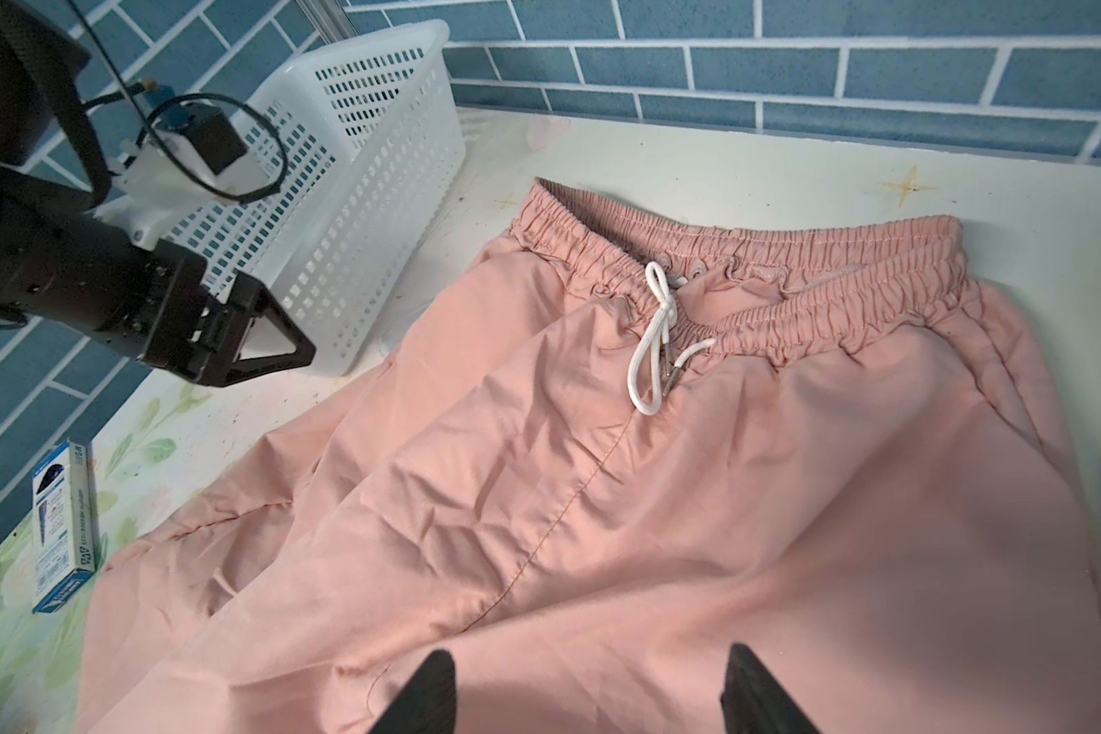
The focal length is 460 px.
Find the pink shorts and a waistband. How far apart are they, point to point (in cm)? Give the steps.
Pink shorts: at (839, 512), depth ≈ 23.9 cm
Waistband: at (862, 279), depth ≈ 26.7 cm
Offset in the image plane ≈ 12.4 cm
Depth offset = 26.7 - 23.9 = 2.8 cm
Total distance = √(offset in the image plane² + depth offset²) = √(12.4² + 2.8²) = 12.7 cm
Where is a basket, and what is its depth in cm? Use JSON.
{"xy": [358, 105], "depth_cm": 54.2}
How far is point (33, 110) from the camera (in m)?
0.189
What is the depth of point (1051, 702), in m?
0.186
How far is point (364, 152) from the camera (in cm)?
38.0
